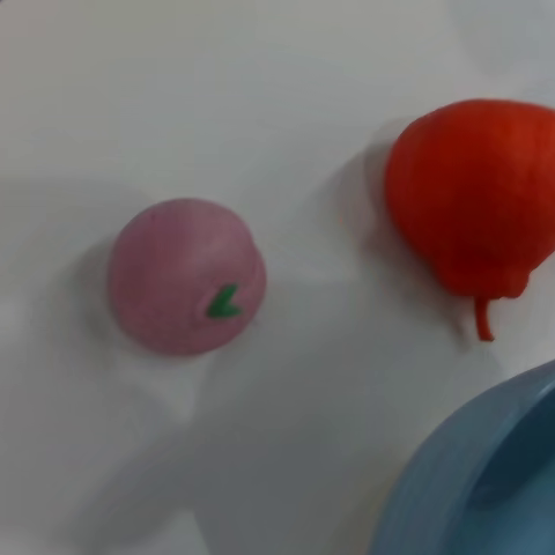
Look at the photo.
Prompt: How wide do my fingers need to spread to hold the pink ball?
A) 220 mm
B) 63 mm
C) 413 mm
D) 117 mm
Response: B) 63 mm

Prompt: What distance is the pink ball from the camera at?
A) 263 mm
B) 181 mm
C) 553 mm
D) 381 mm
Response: A) 263 mm

